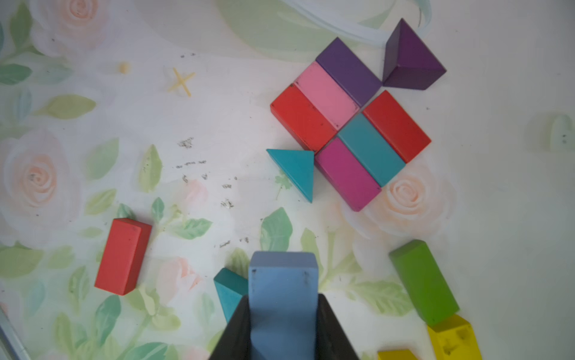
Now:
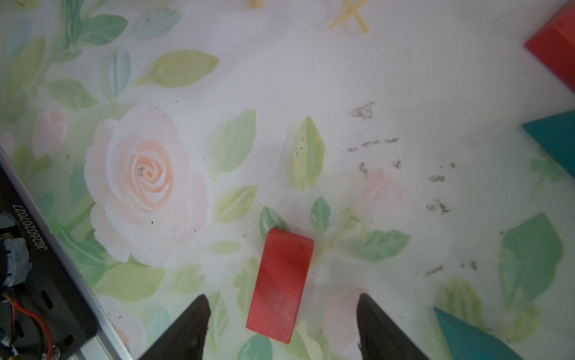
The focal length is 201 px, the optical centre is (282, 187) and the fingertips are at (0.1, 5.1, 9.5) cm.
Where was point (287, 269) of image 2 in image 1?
[125, 244]
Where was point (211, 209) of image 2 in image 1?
[83, 205]
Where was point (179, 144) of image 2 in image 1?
[63, 158]
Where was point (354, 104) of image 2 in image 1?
[180, 138]
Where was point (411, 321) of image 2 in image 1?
[211, 278]
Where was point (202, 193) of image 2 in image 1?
[77, 193]
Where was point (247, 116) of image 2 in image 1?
[113, 142]
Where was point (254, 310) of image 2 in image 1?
[101, 273]
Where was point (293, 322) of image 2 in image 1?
[130, 281]
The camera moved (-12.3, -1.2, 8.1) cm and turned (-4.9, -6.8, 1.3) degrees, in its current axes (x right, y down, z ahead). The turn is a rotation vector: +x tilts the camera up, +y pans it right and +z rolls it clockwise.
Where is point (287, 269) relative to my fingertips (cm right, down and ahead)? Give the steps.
Match in image 1: (125, 244)
Lens distortion: small
Without the rotation = (125, 244) rotated by (4.9, 6.8, -1.3) degrees = (164, 225)
Parallax in x = 164 - 287 = -123 px
Pixels from centre = 164 - 282 = -118 px
Depth = (focal length × move right - pixels from centre × move ahead) / parallax = (201 × (-12.3) - (-118) × 8.1) / (-123) = (-2472.3 - (-955.8)) / (-123) = -1516.5 / (-123) = 12.3 cm
Right of the camera ≈ 0.3 cm
Down from the camera ≈ 4.6 cm
From the fingertips = (right, down, depth) - fingertips = (0.3, 4.6, 12.3) - (0.1, 5.1, 9.5) = (0.2, -0.5, 2.8) cm
Is that point where the fingertips would close? no
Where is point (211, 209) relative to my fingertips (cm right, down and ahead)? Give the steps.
Match in image 1: (83, 205)
Lens distortion: small
Without the rotation = (83, 205) rotated by (4.9, 6.8, -1.3) degrees = (126, 191)
Parallax in x = 126 - 211 = -85 px
Pixels from centre = 126 - 282 = -156 px
Depth = (focal length × move right - pixels from centre × move ahead) / parallax = (201 × (-12.3) - (-156) × 8.1) / (-85) = (-2472.3 - (-1263.6)) / (-85) = -1208.7 / (-85) = 14.2 cm
Right of the camera ≈ -5.0 cm
Down from the camera ≈ 1.4 cm
From the fingertips = (right, down, depth) - fingertips = (-5.0, 1.4, 14.2) - (0.1, 5.1, 9.5) = (-5.1, -3.7, 4.7) cm
Is that point where the fingertips would close? no
